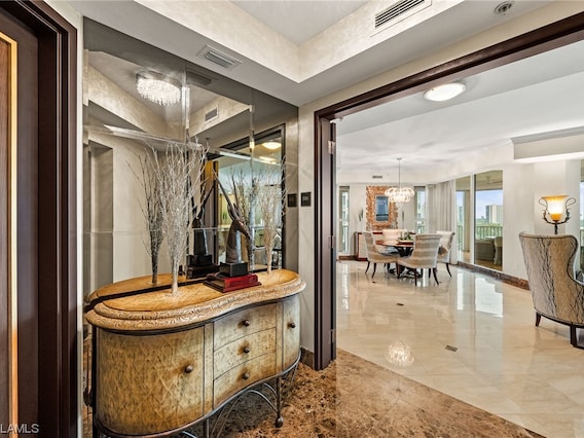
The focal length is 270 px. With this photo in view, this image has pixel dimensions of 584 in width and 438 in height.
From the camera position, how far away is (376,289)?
522 centimetres

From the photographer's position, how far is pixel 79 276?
4.76 ft

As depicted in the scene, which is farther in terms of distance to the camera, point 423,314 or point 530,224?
point 530,224

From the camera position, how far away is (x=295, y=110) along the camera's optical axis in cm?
266

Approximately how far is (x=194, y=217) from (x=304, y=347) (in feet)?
5.30

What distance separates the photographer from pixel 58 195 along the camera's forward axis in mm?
1330

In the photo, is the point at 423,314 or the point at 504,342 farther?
the point at 423,314

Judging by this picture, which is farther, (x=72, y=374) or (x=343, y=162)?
(x=343, y=162)

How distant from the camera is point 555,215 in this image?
4.62 m

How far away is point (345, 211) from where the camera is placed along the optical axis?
926 cm

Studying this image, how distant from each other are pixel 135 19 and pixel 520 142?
6268 millimetres

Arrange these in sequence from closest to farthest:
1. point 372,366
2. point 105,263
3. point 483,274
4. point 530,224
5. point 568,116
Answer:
point 105,263
point 372,366
point 568,116
point 530,224
point 483,274

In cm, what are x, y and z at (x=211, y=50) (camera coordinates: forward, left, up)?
(176, 53, 111)

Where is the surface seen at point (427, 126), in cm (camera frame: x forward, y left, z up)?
(426, -222, 150)

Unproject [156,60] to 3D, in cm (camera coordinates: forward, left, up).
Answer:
(177, 88, 104)

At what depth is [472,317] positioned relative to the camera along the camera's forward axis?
3707mm

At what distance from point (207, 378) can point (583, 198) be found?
6.83 metres

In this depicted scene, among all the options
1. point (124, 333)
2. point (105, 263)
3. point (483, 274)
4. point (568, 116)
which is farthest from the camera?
point (483, 274)

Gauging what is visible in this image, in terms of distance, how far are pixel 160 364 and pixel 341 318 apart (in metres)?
2.90

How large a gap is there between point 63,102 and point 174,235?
2.73 feet

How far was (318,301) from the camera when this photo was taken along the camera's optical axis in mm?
2448

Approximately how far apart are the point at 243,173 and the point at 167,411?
5.46 ft

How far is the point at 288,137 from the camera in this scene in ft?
8.66
